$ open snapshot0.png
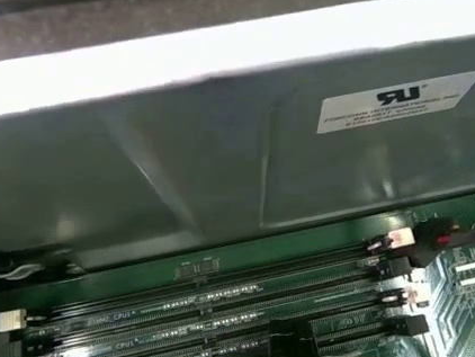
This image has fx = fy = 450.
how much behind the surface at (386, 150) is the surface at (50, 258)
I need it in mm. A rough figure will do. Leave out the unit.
54
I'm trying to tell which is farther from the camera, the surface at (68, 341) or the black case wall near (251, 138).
surface at (68, 341)
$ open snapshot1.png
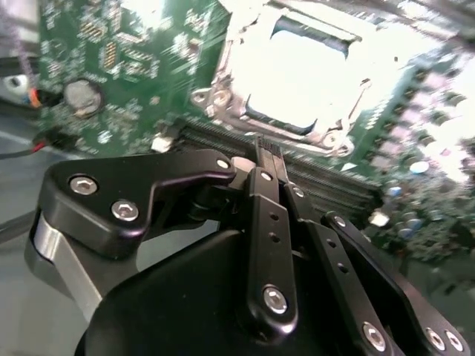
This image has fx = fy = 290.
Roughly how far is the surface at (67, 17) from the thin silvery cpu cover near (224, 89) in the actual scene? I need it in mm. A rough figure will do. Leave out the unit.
93
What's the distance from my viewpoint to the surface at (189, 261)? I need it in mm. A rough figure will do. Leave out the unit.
73
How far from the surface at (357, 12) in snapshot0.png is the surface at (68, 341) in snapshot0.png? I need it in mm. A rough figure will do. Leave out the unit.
168
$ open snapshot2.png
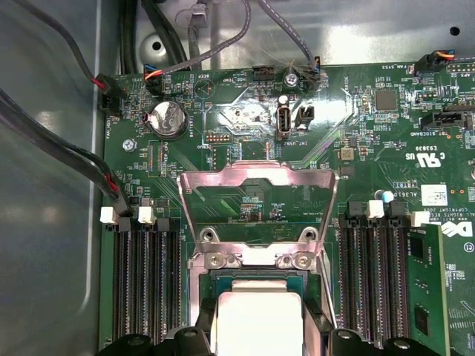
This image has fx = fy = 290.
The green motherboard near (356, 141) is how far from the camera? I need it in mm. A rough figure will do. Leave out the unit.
162
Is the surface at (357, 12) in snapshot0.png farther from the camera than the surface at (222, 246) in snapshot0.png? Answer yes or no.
no
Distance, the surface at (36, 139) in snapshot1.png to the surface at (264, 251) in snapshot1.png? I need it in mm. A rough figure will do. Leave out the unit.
162
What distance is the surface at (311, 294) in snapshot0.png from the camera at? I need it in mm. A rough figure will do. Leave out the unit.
175
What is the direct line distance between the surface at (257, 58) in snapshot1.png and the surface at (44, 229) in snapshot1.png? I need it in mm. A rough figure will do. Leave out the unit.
125
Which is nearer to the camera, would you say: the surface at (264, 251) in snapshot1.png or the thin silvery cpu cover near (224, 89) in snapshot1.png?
surface at (264, 251) in snapshot1.png
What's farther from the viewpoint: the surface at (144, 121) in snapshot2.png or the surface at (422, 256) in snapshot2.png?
surface at (144, 121) in snapshot2.png
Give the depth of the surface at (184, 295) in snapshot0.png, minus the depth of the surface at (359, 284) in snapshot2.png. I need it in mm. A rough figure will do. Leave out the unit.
25
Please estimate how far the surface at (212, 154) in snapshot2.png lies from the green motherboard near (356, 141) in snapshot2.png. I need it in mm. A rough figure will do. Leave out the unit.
81
